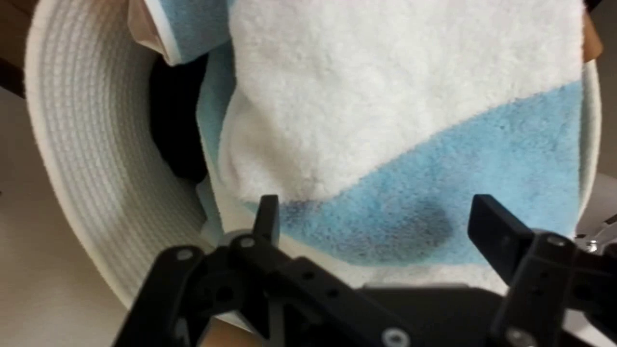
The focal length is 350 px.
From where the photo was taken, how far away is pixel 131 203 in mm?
321

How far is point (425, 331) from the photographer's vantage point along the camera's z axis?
0.081m

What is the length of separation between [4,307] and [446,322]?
0.696 meters

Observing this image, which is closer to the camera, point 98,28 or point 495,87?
point 495,87

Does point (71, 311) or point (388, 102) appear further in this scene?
point (71, 311)

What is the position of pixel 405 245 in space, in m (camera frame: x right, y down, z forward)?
(0.049, 0.037, 0.182)

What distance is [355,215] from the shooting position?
0.566ft

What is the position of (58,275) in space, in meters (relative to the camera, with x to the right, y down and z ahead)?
(-0.443, 0.179, 0.621)

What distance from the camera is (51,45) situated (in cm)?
22.5

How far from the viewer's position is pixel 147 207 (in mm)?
341

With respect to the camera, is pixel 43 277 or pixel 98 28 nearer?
pixel 98 28

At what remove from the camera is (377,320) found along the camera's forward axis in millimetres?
73

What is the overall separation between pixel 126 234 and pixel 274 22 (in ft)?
0.781

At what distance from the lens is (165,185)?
14.95 inches

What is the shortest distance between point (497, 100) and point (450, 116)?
2.8 centimetres

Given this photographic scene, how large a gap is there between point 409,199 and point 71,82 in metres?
0.245

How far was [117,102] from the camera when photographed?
0.313 meters

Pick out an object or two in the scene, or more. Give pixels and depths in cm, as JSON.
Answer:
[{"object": "towel", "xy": [395, 96], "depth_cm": 16.7}, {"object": "bag", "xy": [96, 135], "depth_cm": 28.9}]
